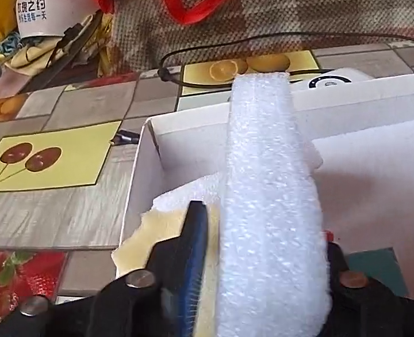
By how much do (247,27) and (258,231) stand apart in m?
0.478

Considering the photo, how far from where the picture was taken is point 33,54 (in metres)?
0.585

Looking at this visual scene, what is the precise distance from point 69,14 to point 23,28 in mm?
113

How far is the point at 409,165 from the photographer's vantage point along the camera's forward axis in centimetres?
21.0

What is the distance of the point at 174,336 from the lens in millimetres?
71

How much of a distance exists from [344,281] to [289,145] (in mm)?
41

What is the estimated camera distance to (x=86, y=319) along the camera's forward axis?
0.075 m

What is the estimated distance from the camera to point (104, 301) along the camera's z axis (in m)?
0.073

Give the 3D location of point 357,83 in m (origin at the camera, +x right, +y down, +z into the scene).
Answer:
(0.106, -0.059, 0.229)

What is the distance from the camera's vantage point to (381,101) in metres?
0.225

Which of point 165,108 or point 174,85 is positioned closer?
point 165,108

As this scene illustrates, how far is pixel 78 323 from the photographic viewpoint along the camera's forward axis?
0.074m

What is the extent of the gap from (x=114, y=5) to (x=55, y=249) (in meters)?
0.418

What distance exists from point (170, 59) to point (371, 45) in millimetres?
300

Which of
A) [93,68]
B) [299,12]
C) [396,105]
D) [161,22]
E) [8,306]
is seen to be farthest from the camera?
[93,68]

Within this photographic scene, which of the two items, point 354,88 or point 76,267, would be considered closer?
point 76,267

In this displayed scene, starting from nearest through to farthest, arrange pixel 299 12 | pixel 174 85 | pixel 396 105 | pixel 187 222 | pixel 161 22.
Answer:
1. pixel 187 222
2. pixel 396 105
3. pixel 174 85
4. pixel 299 12
5. pixel 161 22

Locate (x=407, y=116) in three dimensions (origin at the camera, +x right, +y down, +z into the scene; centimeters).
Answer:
(15.0, -3.6, 23.4)

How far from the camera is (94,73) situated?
0.603m

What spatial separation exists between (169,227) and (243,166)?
4.7cm

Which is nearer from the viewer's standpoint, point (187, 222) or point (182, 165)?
point (187, 222)

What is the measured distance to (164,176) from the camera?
0.779ft

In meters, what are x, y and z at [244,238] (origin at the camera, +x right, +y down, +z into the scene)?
(0.009, 0.017, 0.082)
